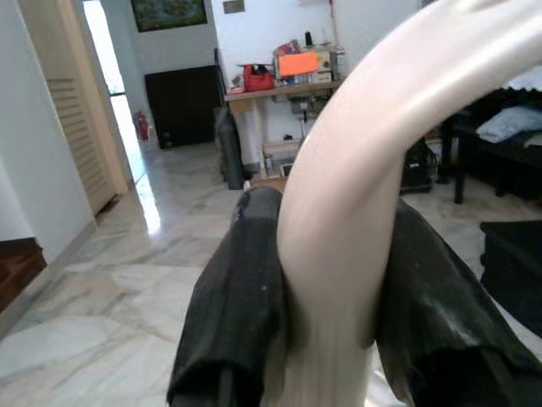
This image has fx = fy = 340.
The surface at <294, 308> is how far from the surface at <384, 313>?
1.8 centimetres

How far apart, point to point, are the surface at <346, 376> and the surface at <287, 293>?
2.8 centimetres

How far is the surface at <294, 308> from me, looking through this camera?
6.6 centimetres

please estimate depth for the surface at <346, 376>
7.6 centimetres

